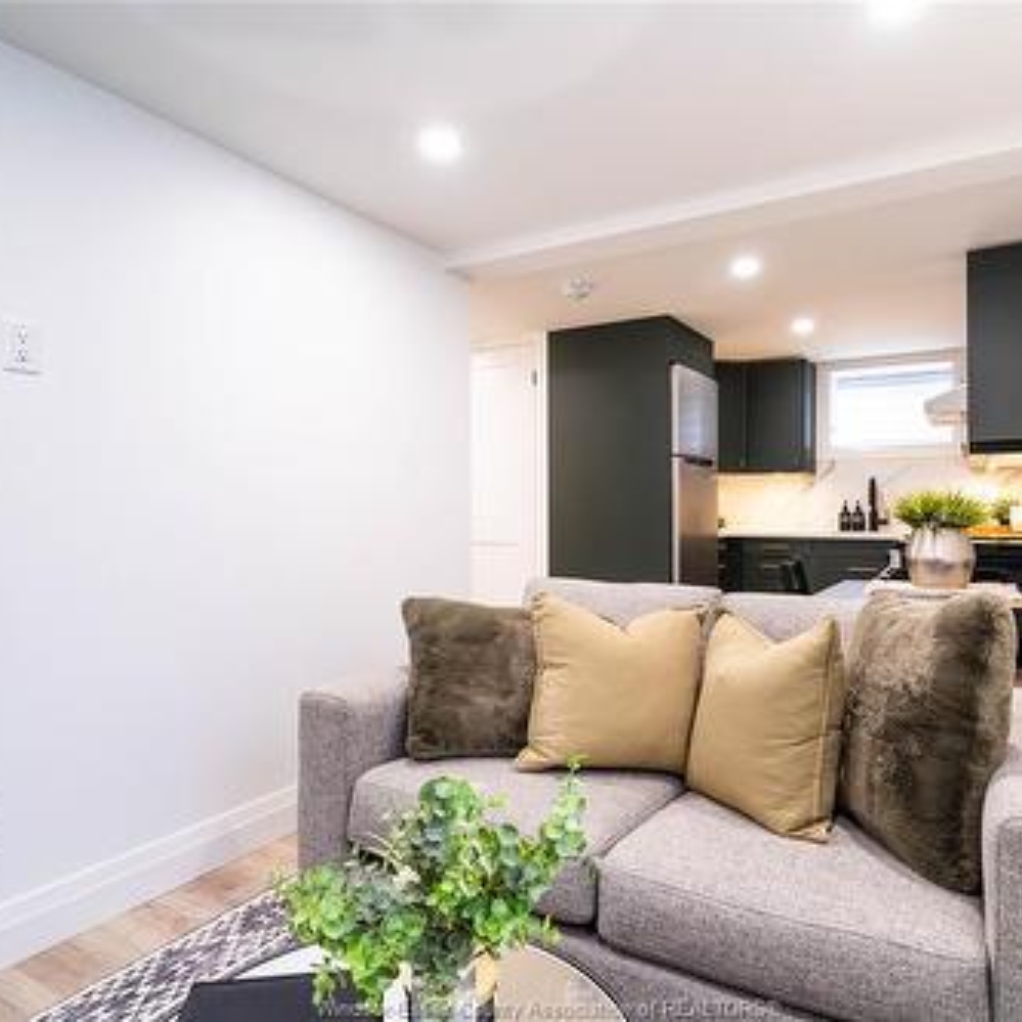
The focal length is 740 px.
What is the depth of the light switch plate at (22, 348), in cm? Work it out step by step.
Edge pixels: (22, 321), (22, 376)
Actual size ≈ 14.5 cm
Size in the image = 376 − 321 = 55 px
Distance = focal length × actual size ÷ size in the image = 740 × 14.5 ÷ 55 = 195.1 cm
